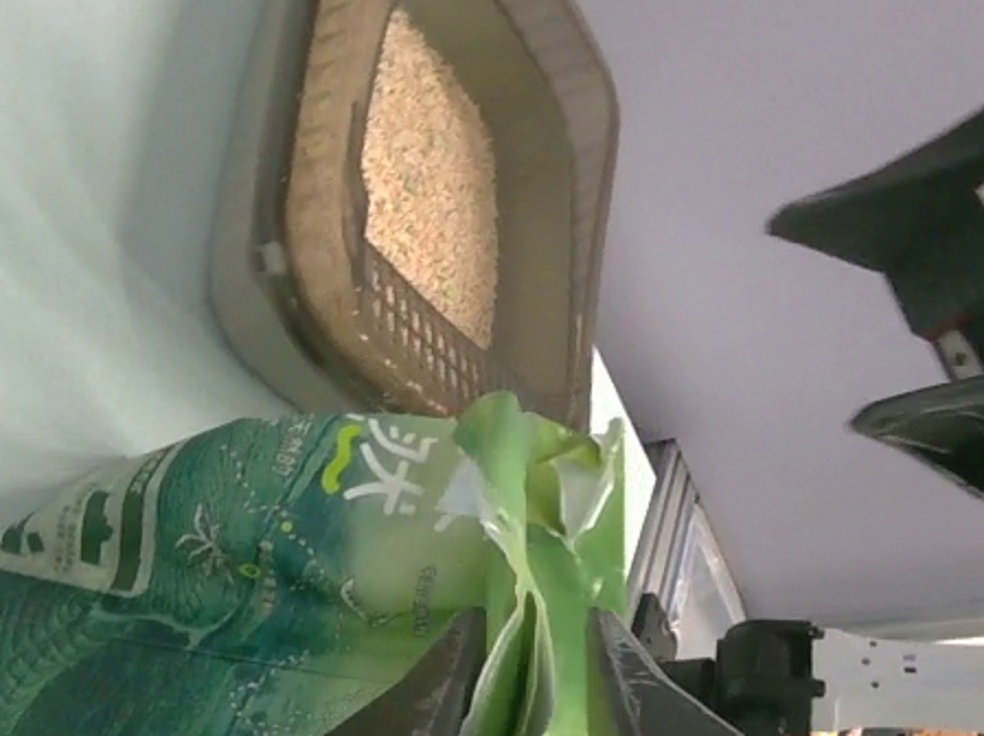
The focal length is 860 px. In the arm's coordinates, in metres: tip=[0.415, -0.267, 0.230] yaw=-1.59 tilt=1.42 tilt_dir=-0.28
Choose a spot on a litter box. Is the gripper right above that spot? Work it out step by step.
Litter box: at (338, 325)
Where the gripper would land: (86, 669)
Offset right in the image: about 0.092 m
Offset up in the image: about 0.160 m
Image right, in the arm's axes = (cos(yaw), sin(yaw)) = (cos(-1.59), sin(-1.59)) = (-0.019, -1.000)
Image up, in the arm's axes = (-sin(yaw), cos(yaw)) = (1.000, -0.019)
Move = offset right * image right + offset up * image up = 0.092 * (-0.019, -1.000) + 0.160 * (1.000, -0.019) = (0.158, -0.095) m
Goal = tip + move = (0.415, -0.267) + (0.158, -0.095) = (0.573, -0.362) m
Distance to move = sqrt(0.158^2 + (-0.095)^2) = 0.184 m
Lined up (within 0.02 m)? 0.184 >= 0.02, so no
